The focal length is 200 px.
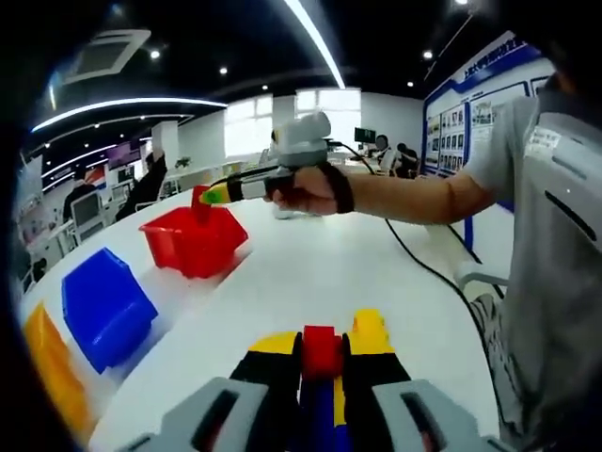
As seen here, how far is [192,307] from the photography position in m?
0.210

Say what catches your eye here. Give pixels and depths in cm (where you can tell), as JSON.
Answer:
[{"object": "smooth white table", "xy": [320, 273], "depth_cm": 28.3}, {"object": "yellow bin", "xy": [53, 372]}, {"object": "blue bin", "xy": [101, 305]}]

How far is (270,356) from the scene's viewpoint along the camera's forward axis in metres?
0.083

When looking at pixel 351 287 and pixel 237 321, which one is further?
pixel 351 287

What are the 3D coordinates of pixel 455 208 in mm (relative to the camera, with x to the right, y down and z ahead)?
(253, -58, 291)

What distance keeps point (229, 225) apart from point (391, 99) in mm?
4266

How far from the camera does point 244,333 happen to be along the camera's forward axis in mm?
183

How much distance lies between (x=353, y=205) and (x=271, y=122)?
4403 millimetres

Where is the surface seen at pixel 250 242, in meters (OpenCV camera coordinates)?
(-0.123, 0.003, 0.373)

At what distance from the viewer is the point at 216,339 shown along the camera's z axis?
6.79 inches

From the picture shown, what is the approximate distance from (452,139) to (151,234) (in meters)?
3.083

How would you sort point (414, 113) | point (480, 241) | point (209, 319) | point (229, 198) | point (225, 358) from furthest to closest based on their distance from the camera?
point (414, 113), point (480, 241), point (229, 198), point (209, 319), point (225, 358)

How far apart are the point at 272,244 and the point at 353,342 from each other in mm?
296

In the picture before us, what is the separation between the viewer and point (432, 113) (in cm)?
254.0

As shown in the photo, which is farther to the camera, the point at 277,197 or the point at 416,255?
the point at 416,255

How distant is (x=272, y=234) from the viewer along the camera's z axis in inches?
16.04

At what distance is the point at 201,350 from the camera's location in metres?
0.157

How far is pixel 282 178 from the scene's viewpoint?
0.247 metres
